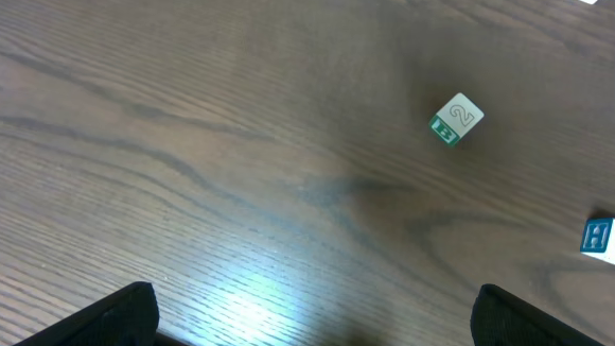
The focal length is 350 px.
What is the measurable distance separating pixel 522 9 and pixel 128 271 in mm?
461

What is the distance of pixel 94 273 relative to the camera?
32.1cm

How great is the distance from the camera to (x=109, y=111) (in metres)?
0.352

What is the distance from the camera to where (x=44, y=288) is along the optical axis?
1.056ft

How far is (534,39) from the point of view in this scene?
0.336 m

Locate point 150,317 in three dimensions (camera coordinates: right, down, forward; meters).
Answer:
(-0.044, 0.040, 0.094)

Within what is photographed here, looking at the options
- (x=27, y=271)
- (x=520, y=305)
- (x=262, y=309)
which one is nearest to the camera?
(x=520, y=305)

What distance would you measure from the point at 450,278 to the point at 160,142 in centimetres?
30.0

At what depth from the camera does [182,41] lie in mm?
362

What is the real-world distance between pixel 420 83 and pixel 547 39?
13.3cm

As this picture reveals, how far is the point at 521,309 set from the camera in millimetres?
75

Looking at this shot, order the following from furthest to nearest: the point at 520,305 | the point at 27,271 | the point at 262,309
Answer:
the point at 27,271 → the point at 262,309 → the point at 520,305

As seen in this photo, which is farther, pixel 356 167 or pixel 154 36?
pixel 154 36

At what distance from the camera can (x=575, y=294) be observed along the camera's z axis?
28.8 centimetres

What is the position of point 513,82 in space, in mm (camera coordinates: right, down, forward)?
(199, -87, 329)

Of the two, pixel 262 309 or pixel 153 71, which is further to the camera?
pixel 153 71

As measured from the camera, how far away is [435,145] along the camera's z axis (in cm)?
32.2

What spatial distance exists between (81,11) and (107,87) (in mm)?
99

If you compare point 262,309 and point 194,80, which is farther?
point 194,80

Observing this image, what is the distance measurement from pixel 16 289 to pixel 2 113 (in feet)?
0.595

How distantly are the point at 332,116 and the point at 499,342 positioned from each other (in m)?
0.272

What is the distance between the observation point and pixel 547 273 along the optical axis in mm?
293

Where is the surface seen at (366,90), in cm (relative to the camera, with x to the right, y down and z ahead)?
(5.8, -8.0, 33.7)
